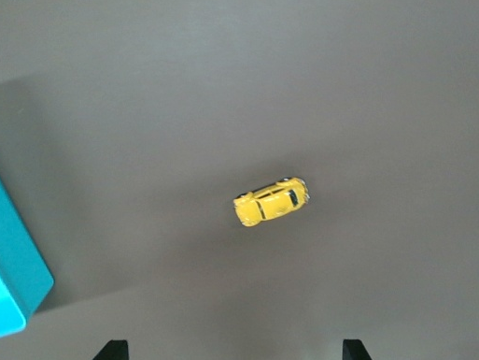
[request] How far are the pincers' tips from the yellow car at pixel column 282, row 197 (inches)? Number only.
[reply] 14.0
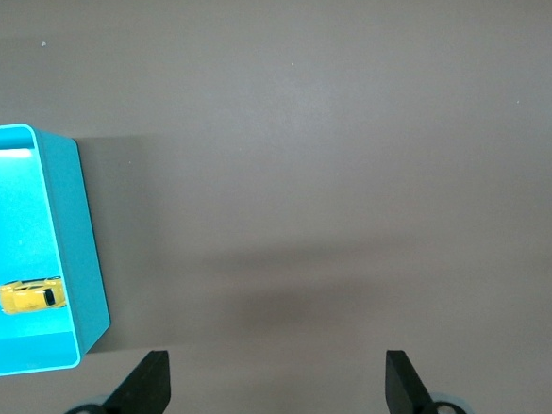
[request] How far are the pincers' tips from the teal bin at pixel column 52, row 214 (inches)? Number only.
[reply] 16.6
